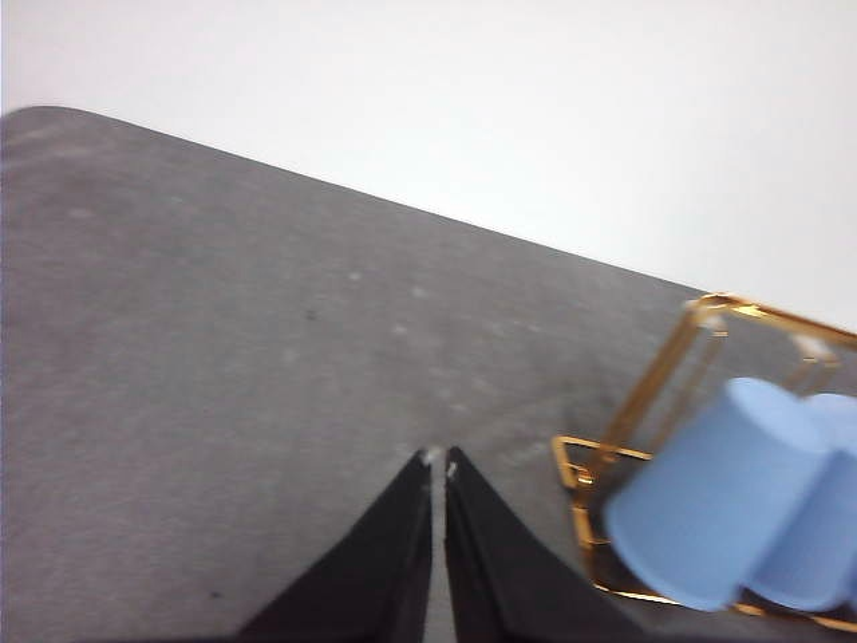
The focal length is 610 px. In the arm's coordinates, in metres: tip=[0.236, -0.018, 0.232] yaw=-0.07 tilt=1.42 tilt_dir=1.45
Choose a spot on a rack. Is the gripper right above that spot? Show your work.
Rack: at (660, 381)
Where the gripper would land: below the picture
Gap right in the picture ≈ 0.166 m
Gap up in the picture ≈ 0.209 m
Picture right, in the arm's axes = (cos(yaw), sin(yaw)) = (cos(-0.07), sin(-0.07)) = (0.998, -0.070)
Picture up, in the arm's axes = (-sin(yaw), cos(yaw)) = (0.070, 0.998)
Move = gap right · picture right + gap up · picture up = 0.166 · (0.998, -0.070) + 0.209 · (0.070, 0.998) = (0.180, 0.197) m
Goal = tip + move = (0.236, -0.018) + (0.180, 0.197) = (0.416, 0.179) m
Distance to move = √(0.180² + 0.197²) = 0.267 m
Lined up (within 0.02 m)? 0.267 ≥ 0.02, so no
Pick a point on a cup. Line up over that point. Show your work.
Cup: at (718, 490)
Where the gripper would land: below the picture
Gap right in the picture ≈ 0.176 m
Gap up in the picture ≈ 0.133 m
Picture right, in the arm's axes = (cos(yaw), sin(yaw)) = (cos(-0.07), sin(-0.07)) = (0.998, -0.070)
Picture up, in the arm's axes = (-sin(yaw), cos(yaw)) = (0.070, 0.998)
Move = gap right · picture right + gap up · picture up = 0.176 · (0.998, -0.070) + 0.133 · (0.070, 0.998) = (0.185, 0.120) m
Goal = tip + move = (0.236, -0.018) + (0.185, 0.120) = (0.421, 0.102) m
Distance to move = √(0.185² + 0.120²) = 0.221 m
Lined up to begin with (within 0.02 m)? 0.221 ≥ 0.02, so no
